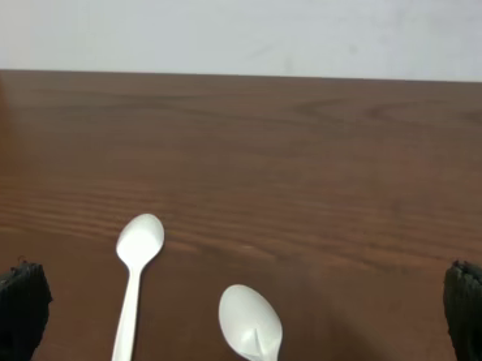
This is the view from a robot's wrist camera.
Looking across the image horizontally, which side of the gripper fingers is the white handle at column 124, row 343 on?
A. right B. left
B. left

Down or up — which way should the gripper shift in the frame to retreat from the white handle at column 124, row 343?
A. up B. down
A. up

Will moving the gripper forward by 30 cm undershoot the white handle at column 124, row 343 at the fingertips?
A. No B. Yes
A. No

